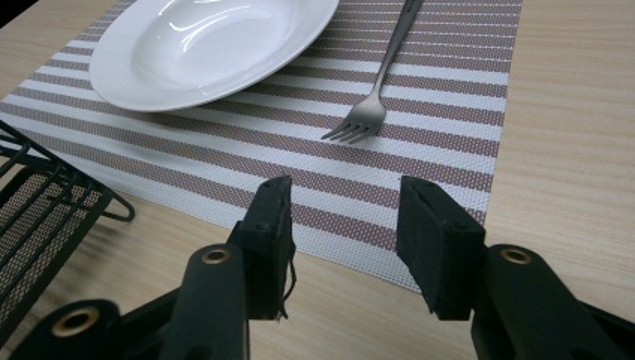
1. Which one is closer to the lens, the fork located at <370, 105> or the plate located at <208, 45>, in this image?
The fork
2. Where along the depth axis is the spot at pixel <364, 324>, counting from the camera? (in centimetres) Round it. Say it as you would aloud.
Fourteen centimetres
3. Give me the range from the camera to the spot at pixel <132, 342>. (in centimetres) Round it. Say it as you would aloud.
Six centimetres
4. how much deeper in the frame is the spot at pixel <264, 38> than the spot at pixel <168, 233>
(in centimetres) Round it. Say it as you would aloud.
Eight centimetres
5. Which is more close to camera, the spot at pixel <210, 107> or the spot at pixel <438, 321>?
The spot at pixel <438, 321>
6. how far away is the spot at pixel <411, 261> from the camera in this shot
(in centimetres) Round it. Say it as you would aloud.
Nine centimetres
